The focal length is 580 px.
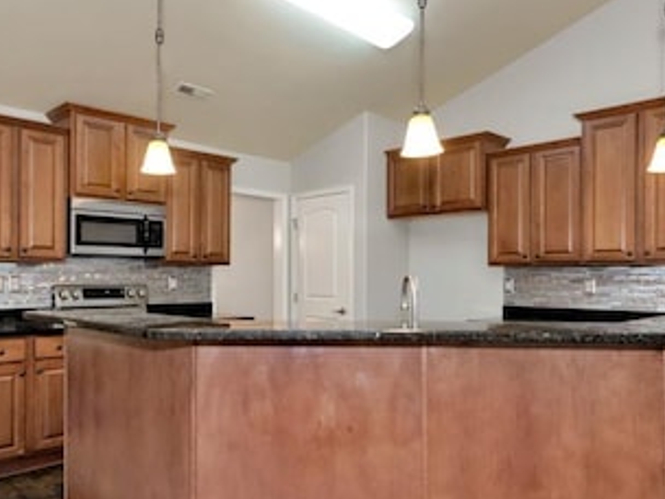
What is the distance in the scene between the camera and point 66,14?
3.30 meters

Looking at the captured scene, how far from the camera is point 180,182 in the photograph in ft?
15.2

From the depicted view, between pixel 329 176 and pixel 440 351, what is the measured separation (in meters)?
3.73

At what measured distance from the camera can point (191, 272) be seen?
5.07 meters

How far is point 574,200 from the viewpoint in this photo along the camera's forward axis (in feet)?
13.9

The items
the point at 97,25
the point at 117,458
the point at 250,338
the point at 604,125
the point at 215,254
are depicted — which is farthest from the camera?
the point at 215,254

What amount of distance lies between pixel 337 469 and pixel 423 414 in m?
0.34

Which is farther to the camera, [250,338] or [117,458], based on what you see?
[117,458]

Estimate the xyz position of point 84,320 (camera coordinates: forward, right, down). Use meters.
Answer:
(2.32, -1.03, 0.30)

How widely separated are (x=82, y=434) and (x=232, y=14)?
2592 millimetres

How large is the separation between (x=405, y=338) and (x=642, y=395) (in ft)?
2.54

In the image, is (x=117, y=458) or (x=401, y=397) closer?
(x=401, y=397)

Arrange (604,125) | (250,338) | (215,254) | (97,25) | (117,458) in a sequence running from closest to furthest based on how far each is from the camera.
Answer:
1. (250,338)
2. (117,458)
3. (97,25)
4. (604,125)
5. (215,254)

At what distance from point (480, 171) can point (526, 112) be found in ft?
2.01

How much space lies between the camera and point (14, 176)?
3.71 metres

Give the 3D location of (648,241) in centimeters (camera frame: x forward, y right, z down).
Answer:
(388, 199, -4)

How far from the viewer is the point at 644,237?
12.8 ft

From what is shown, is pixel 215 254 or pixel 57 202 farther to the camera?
pixel 215 254

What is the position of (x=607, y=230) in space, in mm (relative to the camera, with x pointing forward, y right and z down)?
(4045, 1810, -114)

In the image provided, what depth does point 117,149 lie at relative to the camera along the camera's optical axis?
417 cm

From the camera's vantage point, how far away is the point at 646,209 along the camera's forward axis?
3893 millimetres

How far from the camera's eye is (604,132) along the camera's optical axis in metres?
4.12

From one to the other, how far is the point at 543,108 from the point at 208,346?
376 cm
